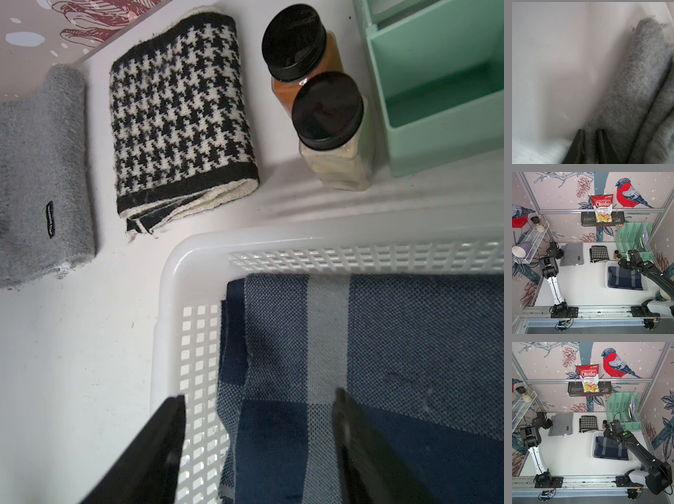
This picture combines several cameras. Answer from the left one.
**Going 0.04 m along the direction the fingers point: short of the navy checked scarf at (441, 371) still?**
Yes

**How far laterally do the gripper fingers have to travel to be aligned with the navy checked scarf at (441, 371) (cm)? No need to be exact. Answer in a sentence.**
Compared with the fingertips, the navy checked scarf at (441, 371) sits off to the side by 12 cm to the right.

